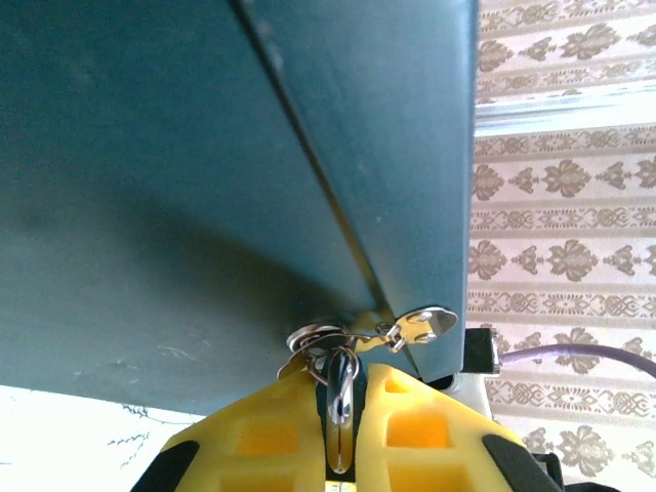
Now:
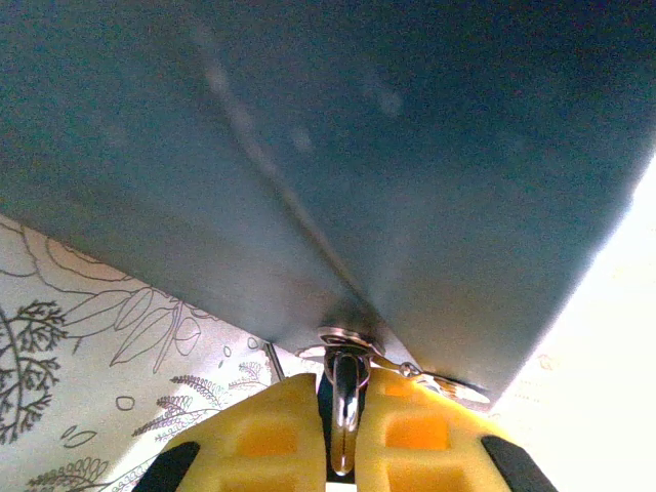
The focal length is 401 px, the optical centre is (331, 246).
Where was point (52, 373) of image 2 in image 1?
out of view
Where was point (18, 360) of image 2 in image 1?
out of view
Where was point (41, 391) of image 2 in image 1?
out of view
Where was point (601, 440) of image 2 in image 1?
out of view
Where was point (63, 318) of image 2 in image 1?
out of view
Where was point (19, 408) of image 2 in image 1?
out of view
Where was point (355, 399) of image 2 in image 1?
moved
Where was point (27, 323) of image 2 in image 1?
out of view
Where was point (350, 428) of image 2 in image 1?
moved
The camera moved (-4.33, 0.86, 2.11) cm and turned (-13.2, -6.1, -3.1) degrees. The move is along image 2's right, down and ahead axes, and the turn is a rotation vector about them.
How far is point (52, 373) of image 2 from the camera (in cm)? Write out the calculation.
Match in image 1: out of view, so can't triangulate
Depth by eye ≈ 7.0 cm
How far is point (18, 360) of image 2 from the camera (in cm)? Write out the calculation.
Match in image 1: out of view, so can't triangulate
Depth by eye ≈ 6.5 cm
